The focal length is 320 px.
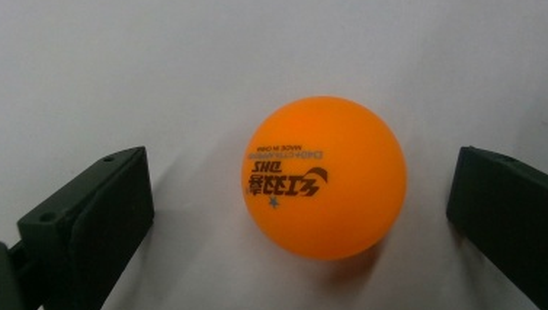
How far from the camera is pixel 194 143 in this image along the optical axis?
0.107m

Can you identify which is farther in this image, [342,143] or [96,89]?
[96,89]

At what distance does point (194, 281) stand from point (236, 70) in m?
0.075

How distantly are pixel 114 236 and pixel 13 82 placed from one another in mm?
92

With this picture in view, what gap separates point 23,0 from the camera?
13.5 centimetres

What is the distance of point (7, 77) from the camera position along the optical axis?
11.8cm

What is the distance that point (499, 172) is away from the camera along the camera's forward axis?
0.235 feet

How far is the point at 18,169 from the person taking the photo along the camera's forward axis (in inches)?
4.02

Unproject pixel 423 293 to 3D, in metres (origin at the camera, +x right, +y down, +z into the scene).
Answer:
(0.042, 0.038, 0.088)

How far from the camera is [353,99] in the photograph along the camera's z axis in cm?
11.4

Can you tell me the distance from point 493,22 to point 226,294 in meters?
0.145

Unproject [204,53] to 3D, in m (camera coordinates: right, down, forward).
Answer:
(-0.027, -0.040, 0.123)

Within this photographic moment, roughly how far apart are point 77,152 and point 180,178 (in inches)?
1.48

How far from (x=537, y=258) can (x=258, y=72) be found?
96 mm

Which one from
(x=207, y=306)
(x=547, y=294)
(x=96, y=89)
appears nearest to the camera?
(x=547, y=294)

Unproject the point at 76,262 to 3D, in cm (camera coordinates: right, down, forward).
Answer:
(-3.7, 2.0, 5.8)

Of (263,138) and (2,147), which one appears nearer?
(263,138)

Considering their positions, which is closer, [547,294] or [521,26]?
[547,294]

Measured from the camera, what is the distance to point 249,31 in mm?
128

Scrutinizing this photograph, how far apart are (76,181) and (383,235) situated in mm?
69

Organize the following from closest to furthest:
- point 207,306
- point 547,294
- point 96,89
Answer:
point 547,294 → point 207,306 → point 96,89

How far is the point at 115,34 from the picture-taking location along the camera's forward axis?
0.417 feet

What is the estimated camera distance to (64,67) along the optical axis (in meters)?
0.120
